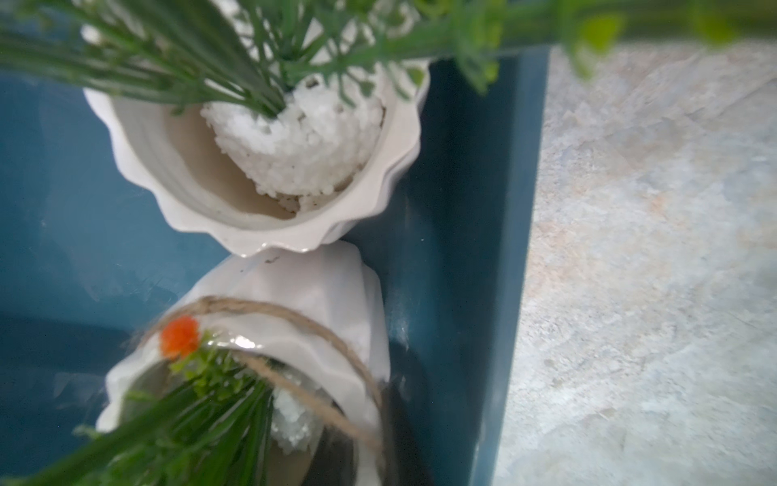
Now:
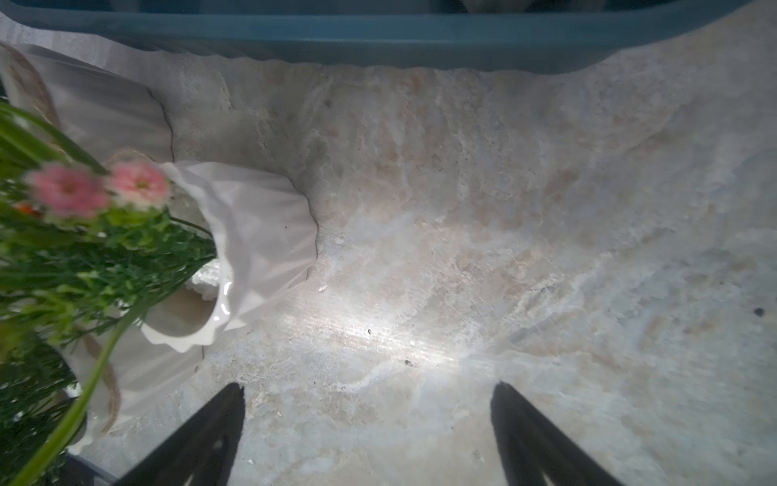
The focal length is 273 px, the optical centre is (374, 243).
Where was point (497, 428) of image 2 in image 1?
moved
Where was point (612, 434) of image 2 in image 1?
out of view
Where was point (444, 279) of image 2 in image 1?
out of view
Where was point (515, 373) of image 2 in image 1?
out of view
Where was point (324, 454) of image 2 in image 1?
out of view
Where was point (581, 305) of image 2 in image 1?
out of view
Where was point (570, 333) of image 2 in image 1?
out of view
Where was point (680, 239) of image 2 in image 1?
out of view
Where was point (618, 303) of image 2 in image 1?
out of view
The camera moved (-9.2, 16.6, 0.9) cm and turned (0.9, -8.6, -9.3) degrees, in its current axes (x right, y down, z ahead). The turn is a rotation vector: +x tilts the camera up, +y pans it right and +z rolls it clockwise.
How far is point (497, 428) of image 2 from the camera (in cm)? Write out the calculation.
Match in image 1: it moved, so can't triangulate
Depth ≈ 9.2 cm
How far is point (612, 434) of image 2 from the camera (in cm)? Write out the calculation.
Match in image 1: out of view, so can't triangulate
Depth ≈ 17.0 cm
